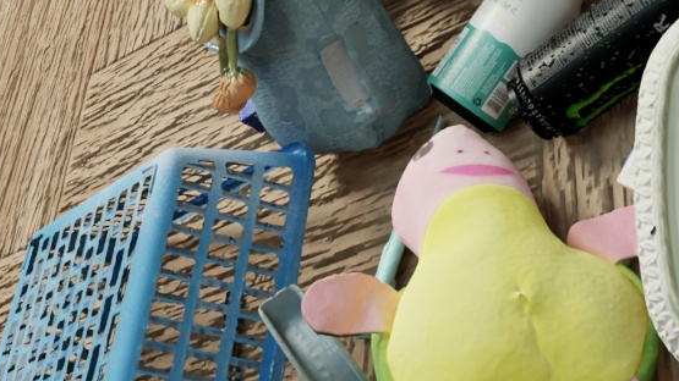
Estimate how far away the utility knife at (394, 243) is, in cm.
69.0
